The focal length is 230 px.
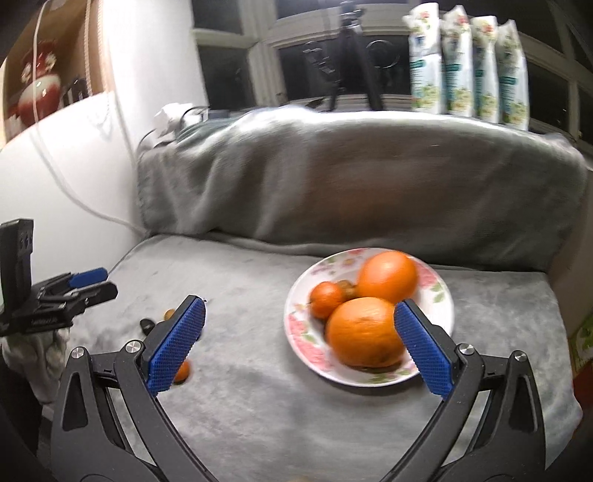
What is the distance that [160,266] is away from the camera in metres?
0.381

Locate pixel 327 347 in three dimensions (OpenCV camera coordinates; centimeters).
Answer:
(3.0, 11.2, 20.6)

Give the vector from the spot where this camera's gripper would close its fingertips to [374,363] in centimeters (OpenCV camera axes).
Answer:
(5.9, 6.6, 2.3)

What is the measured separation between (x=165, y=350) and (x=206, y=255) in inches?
13.39

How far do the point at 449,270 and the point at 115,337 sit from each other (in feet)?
1.654

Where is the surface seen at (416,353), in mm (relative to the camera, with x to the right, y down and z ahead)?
(51, 51, 79)

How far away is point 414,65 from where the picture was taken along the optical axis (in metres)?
0.293

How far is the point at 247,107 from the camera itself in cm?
91.8

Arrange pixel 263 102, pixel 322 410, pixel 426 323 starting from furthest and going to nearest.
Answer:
pixel 263 102 → pixel 322 410 → pixel 426 323

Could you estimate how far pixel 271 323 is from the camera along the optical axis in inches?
9.98

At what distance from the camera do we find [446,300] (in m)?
0.198

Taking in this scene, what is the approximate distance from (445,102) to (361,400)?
18.06 inches

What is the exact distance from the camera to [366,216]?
0.287 meters

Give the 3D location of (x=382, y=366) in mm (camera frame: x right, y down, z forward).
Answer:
(69, 109, 156)

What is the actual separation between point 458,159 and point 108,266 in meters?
0.668

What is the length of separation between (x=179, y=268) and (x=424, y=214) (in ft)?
1.299

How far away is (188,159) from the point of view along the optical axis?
325 mm

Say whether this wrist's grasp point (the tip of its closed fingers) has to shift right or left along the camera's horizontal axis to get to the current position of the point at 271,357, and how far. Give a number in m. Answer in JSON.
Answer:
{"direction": "left", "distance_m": 0.029}

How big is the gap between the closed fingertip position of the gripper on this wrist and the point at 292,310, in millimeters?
113

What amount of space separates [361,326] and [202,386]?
0.586ft

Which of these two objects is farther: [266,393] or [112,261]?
[112,261]

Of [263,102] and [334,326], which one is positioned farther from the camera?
[263,102]

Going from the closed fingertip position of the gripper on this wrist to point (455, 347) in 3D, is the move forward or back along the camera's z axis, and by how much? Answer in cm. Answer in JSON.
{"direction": "back", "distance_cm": 6.5}

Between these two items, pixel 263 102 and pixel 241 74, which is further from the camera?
pixel 263 102

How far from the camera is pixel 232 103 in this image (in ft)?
2.698

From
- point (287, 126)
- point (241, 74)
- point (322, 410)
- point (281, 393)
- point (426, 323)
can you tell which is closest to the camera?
point (426, 323)

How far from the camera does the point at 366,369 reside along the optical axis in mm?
170
